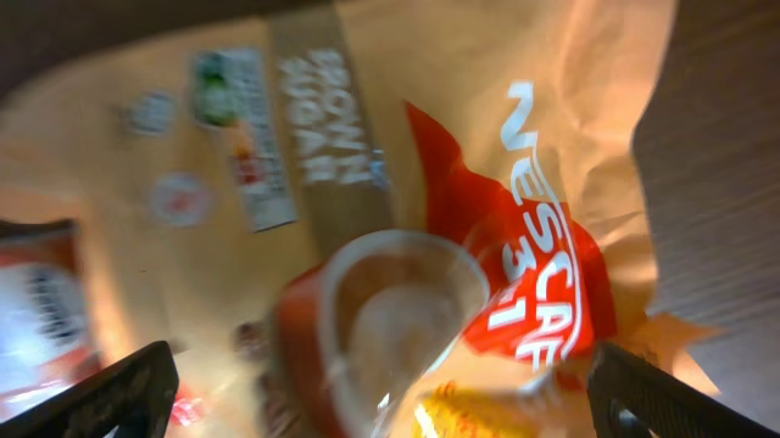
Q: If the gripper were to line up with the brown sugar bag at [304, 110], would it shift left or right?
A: left
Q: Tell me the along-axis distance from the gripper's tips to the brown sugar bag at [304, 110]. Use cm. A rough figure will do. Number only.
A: 10
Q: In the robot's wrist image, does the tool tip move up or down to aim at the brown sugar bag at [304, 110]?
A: up
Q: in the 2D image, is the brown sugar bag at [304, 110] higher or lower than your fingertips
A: higher
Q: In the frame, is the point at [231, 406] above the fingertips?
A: no
